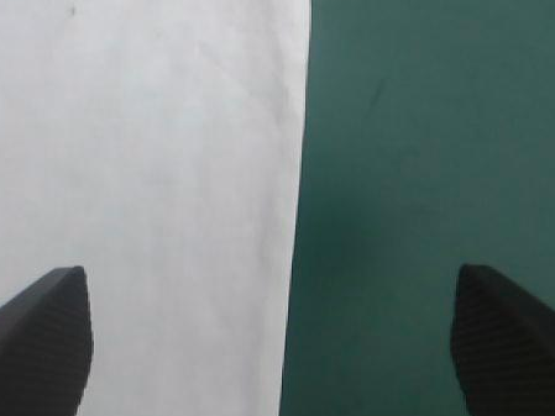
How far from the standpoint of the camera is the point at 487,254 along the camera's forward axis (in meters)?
0.244

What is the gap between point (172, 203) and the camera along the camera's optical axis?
0.776ft

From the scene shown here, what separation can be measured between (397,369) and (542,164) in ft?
0.321

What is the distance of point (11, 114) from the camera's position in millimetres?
230

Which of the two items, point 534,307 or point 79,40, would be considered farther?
point 79,40

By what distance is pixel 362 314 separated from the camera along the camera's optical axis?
0.245m

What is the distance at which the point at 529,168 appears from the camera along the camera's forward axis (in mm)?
243

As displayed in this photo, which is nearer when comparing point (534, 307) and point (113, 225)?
point (534, 307)

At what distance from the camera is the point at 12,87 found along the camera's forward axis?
230 millimetres

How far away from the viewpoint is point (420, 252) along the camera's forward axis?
0.801 feet

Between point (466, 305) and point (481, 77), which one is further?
point (481, 77)

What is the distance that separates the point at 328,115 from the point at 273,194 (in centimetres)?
3.8

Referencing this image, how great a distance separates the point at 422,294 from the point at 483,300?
0.139m

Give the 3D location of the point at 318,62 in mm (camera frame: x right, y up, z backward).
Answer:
(16, 58, -237)

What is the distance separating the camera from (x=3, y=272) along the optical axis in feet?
0.777

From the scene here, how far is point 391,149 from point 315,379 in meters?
0.094

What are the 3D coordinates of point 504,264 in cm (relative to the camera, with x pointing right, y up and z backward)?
(8.8, -2.2, -24.5)

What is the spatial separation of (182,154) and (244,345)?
77mm

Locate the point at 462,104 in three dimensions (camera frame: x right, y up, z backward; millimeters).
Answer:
(73, 41, -240)

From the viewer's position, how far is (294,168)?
23.7cm

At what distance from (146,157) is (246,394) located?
99 mm
